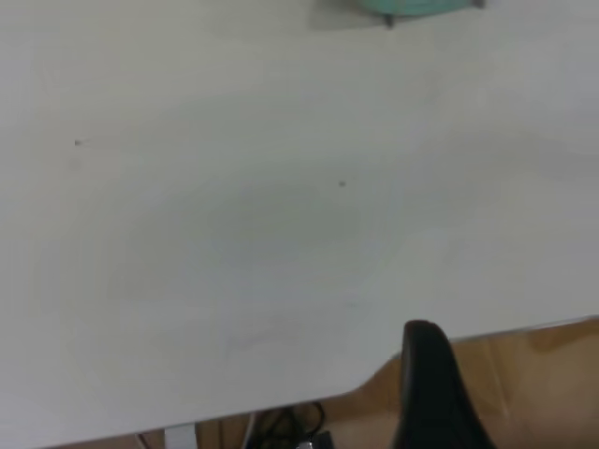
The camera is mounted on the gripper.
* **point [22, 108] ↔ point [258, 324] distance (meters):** 0.268
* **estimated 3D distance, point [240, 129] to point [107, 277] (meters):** 0.156
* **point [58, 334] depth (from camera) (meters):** 0.413
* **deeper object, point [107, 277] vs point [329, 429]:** point [329, 429]
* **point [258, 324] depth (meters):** 0.414
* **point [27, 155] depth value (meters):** 0.461
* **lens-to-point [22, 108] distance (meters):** 0.476
